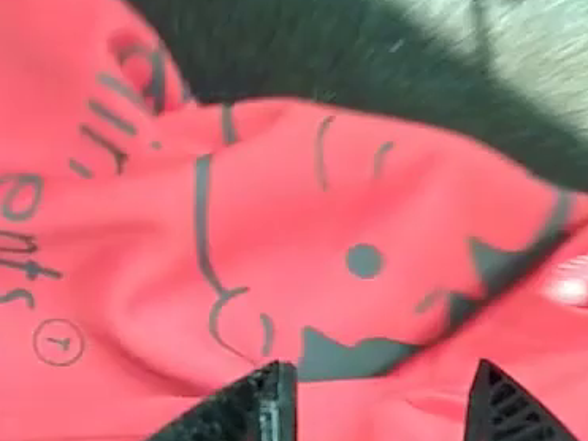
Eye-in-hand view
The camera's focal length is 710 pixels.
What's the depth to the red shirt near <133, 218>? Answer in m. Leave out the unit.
0.159

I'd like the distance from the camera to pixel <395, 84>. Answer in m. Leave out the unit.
0.168

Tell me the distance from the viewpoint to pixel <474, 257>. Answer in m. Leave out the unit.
0.164

